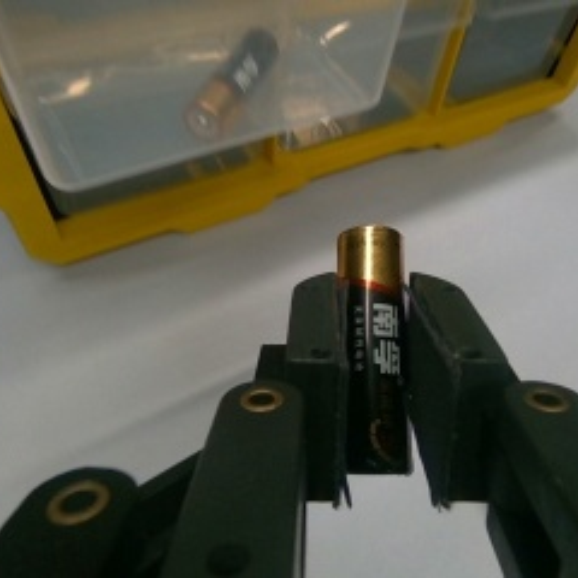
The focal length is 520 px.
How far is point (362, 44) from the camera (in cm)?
17.1
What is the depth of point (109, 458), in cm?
22.1
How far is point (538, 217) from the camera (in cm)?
33.9
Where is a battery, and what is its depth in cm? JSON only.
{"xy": [372, 287], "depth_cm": 9.5}
